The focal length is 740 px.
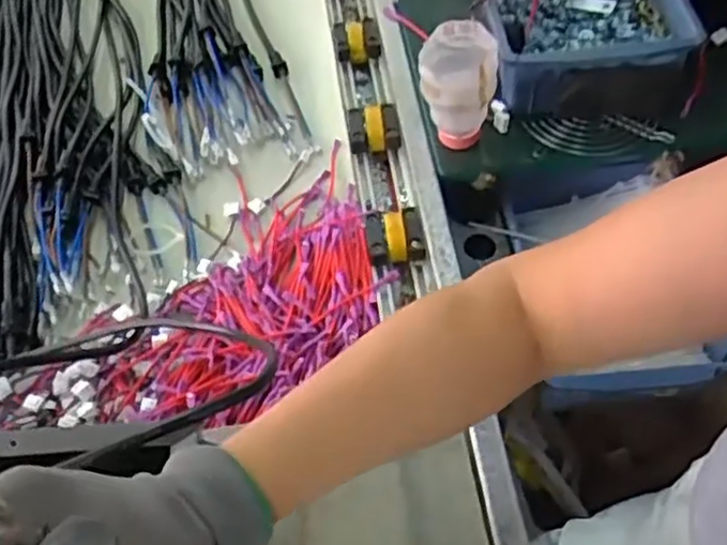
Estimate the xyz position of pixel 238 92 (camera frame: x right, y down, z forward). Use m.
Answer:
(-0.153, -0.219, 0.911)

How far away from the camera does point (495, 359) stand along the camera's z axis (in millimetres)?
379

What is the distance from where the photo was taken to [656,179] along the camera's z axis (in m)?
0.744

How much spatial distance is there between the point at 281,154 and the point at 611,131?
14.09 inches

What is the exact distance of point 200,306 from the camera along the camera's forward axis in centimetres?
71.9

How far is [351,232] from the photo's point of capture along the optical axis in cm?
74.2

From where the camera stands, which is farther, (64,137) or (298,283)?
(64,137)

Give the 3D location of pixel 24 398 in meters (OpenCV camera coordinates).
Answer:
(-0.306, 0.114, 0.670)

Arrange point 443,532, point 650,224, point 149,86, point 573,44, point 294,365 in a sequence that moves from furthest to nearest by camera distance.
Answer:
1. point 149,86
2. point 573,44
3. point 294,365
4. point 443,532
5. point 650,224

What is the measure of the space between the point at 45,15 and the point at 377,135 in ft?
1.757

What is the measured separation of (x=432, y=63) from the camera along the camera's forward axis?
0.662 meters

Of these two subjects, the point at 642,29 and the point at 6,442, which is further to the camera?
the point at 642,29

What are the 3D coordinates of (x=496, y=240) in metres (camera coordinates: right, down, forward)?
(0.126, -0.030, 0.704)

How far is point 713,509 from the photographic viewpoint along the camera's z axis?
30.5 centimetres

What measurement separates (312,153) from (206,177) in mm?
123

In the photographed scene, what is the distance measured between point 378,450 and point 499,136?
16.52 inches

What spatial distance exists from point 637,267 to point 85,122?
0.729 meters

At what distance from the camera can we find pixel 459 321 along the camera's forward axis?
37.2 centimetres

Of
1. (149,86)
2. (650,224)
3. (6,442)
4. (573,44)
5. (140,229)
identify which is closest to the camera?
(650,224)

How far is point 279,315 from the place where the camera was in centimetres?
68.7

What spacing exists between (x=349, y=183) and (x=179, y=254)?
19.5cm

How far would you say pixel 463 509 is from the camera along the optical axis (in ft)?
1.706

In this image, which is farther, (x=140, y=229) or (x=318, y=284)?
(x=140, y=229)
